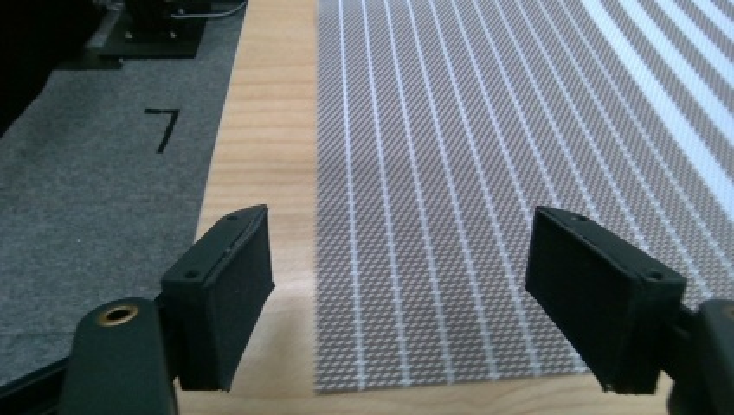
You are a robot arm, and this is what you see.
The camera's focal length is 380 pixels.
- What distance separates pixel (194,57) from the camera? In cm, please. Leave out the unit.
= 120.3
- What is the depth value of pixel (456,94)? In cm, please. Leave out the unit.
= 17.1
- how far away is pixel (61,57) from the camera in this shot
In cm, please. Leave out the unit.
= 118.4
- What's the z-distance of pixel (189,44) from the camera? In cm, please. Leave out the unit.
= 121.9
